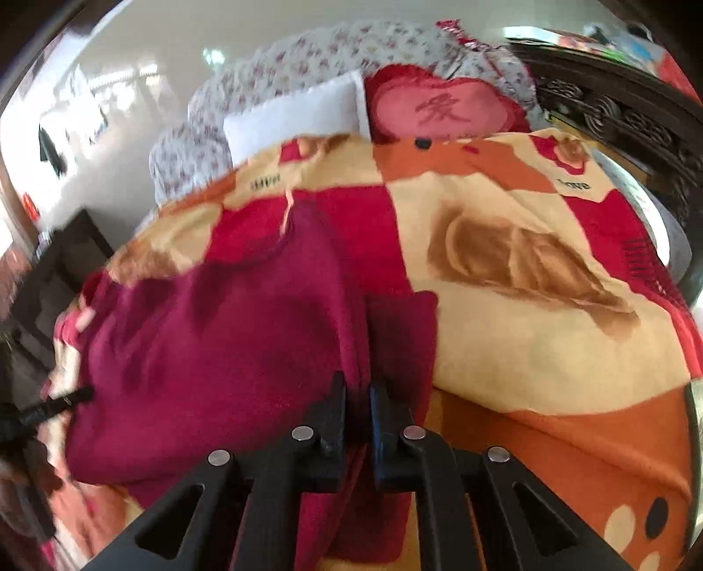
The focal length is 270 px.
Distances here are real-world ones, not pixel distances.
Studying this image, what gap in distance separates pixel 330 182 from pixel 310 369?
0.957 feet

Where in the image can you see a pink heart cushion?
(444, 112)

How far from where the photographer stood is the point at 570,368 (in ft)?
0.445

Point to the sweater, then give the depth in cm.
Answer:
[229,333], 15.6 cm

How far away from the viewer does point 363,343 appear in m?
0.125

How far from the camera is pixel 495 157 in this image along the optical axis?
31.9cm

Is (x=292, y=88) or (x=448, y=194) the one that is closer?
(x=448, y=194)

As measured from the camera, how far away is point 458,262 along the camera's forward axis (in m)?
0.228

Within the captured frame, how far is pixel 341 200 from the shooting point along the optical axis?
0.309m

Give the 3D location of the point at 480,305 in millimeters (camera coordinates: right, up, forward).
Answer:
(85, 4, 166)

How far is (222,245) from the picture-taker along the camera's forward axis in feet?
1.104

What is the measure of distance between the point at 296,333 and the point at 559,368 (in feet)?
0.550

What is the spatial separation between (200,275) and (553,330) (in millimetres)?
266

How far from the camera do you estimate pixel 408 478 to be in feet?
0.205

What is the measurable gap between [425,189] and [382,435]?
282mm

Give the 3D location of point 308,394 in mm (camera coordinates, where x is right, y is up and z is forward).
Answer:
(-21, -39, 124)

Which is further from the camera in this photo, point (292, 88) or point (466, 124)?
point (292, 88)

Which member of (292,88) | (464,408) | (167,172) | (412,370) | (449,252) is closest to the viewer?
(412,370)

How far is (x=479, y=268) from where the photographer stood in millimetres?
223
